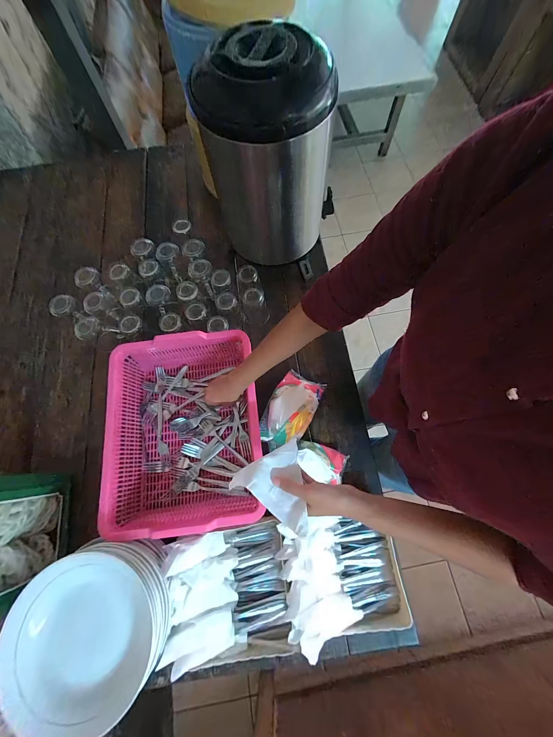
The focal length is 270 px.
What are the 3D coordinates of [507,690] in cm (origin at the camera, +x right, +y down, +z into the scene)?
(68.1, 95.1, 78.8)

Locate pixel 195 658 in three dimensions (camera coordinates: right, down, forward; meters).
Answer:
(-0.138, 0.494, 0.454)

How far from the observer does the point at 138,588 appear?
0.461 metres

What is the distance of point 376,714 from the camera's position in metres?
0.791

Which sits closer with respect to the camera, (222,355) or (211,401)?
(211,401)

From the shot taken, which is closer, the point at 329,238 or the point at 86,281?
the point at 86,281

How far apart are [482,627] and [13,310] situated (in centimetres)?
198.8

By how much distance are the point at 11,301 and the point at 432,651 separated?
1.818 meters

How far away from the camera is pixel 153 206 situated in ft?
3.048

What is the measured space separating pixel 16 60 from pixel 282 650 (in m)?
2.172

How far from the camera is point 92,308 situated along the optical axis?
26.53 inches

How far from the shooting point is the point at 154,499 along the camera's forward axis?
0.593 m

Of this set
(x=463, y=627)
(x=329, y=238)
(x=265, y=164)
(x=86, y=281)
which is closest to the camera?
(x=265, y=164)

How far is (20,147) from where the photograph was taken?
106.1cm

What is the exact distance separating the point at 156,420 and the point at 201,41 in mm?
808

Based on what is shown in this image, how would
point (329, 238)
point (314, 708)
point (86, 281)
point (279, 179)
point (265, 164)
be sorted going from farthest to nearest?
point (329, 238) > point (314, 708) > point (86, 281) > point (279, 179) > point (265, 164)

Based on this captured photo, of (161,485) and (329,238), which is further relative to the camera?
(329,238)

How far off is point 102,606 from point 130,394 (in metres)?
0.386

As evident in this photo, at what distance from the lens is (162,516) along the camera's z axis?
1.796ft

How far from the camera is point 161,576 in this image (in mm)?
469

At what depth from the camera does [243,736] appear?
1020 mm

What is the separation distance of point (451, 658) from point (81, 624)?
1.194 metres

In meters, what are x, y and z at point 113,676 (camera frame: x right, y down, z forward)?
(-0.247, 0.466, 0.404)
